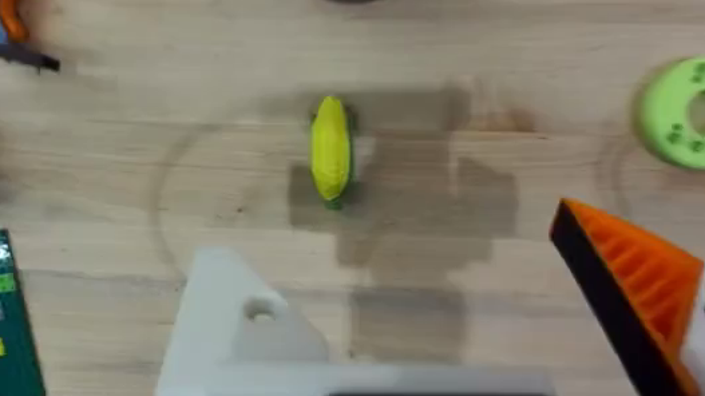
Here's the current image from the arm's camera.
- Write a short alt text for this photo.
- A small yellow and green object lies on a light wooden surface, with gripper parts and a few other items around the edges.
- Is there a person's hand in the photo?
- No, there isn't.
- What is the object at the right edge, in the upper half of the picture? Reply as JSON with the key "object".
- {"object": "light green ring-shaped disc"}
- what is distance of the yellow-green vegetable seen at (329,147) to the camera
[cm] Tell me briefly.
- Close to 39.1cm.
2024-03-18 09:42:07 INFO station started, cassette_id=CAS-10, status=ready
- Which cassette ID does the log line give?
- CAS-10
